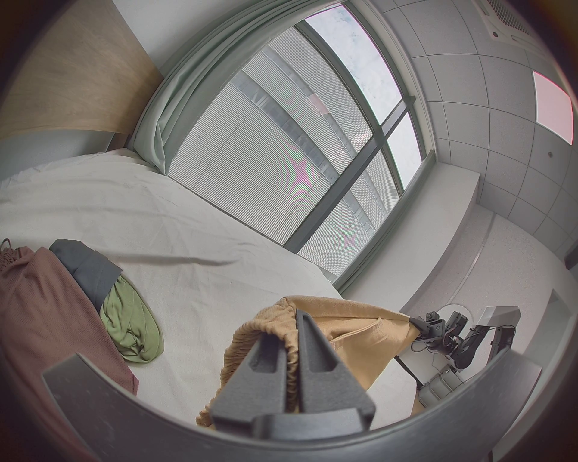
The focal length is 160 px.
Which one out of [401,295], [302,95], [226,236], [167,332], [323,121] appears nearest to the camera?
[167,332]

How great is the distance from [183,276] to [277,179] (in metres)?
1.080

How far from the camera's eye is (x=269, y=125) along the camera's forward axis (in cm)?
103.5

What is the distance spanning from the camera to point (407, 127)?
1579mm

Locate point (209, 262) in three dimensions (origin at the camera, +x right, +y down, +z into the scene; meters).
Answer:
(-0.273, 0.106, 0.495)

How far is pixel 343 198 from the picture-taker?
5.161 ft

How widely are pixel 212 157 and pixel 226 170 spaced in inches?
5.53

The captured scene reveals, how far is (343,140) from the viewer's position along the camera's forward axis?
54.13 inches

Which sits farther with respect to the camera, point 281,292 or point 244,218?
point 244,218

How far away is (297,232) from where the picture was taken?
5.260 feet

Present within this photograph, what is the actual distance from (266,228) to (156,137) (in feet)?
3.571

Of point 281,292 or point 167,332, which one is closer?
point 167,332

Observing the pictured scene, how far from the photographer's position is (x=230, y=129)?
3.047ft

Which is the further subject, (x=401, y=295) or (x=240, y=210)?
(x=401, y=295)

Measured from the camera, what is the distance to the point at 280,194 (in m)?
1.347

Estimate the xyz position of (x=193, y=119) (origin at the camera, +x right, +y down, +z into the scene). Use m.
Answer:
(-0.566, -0.665, 0.714)

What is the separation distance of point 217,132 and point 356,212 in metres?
1.609

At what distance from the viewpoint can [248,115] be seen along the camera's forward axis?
36.88 inches

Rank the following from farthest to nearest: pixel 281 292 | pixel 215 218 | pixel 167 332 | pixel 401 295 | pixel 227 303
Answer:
pixel 401 295
pixel 215 218
pixel 281 292
pixel 227 303
pixel 167 332

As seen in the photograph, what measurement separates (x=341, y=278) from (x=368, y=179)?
1313 millimetres

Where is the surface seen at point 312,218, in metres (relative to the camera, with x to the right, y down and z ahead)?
(0.244, -0.134, 1.566)

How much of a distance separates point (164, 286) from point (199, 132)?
1.002 metres

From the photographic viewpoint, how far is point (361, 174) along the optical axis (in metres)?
1.495
